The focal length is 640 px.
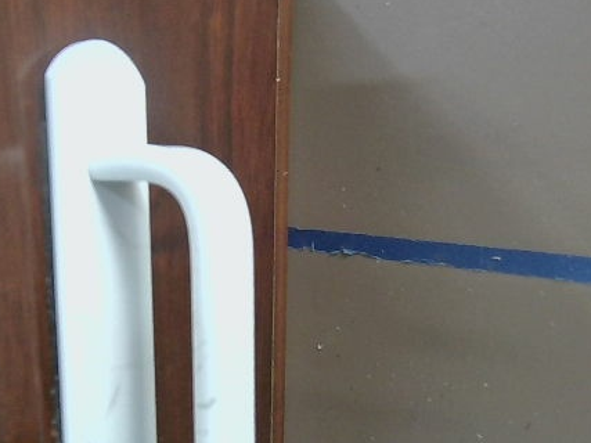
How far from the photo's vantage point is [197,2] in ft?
0.619

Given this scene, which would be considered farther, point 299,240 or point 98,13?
point 299,240

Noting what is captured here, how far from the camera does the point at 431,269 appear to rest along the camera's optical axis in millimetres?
264

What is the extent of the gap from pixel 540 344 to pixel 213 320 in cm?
16.8

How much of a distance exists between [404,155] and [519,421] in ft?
0.372

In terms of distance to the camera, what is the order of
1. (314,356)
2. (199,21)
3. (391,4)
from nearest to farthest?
(199,21)
(391,4)
(314,356)

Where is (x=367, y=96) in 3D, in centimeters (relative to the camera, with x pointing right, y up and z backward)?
(2.9, 5.2, -27.3)

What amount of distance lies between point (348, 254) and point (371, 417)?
72 millimetres

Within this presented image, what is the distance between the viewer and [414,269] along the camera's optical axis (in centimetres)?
26.7

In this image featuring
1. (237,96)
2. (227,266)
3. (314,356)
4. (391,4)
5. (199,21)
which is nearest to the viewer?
(227,266)

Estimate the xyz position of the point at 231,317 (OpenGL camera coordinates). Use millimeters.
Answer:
(-12, -19, -123)

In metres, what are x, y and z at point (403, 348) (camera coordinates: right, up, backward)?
(0.045, -0.053, -0.271)

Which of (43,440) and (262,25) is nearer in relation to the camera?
(43,440)

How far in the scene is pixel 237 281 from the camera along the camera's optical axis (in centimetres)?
12.3

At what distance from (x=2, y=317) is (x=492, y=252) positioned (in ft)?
0.622

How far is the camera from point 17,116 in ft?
0.390

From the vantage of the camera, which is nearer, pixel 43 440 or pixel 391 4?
pixel 43 440

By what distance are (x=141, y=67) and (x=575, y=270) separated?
17.2 centimetres

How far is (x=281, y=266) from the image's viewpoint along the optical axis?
28.7 centimetres

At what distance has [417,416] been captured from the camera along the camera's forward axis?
0.884 feet

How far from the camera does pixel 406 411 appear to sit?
0.891 feet

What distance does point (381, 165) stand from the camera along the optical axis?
272 millimetres

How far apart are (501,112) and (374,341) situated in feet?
0.344
